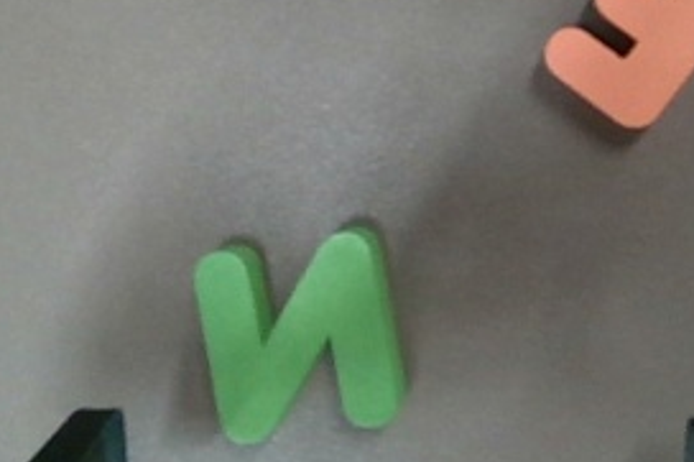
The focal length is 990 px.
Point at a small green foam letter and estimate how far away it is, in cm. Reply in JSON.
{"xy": [264, 363], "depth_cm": 16.0}
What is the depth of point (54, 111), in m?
0.167
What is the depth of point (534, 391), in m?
0.163
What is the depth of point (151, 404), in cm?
16.8
